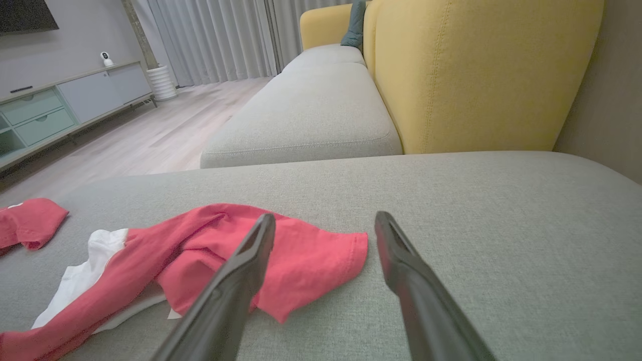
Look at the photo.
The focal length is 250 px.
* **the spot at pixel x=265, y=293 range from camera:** 200 millimetres.
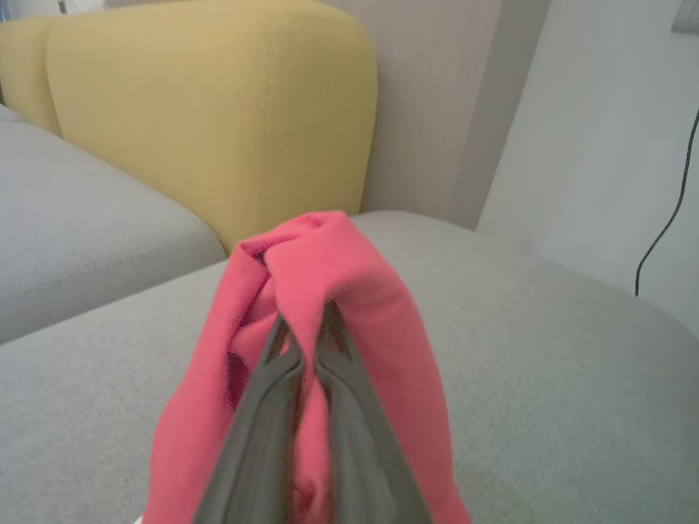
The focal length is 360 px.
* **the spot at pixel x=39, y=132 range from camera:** 980 millimetres.
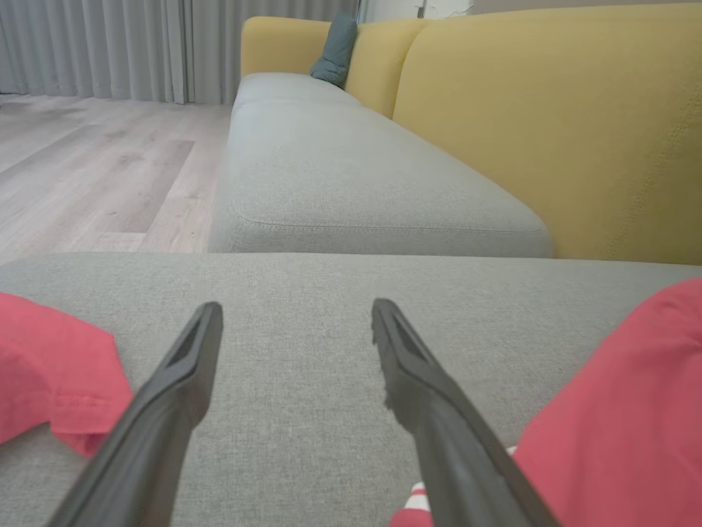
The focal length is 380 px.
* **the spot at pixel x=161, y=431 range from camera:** 64 millimetres.
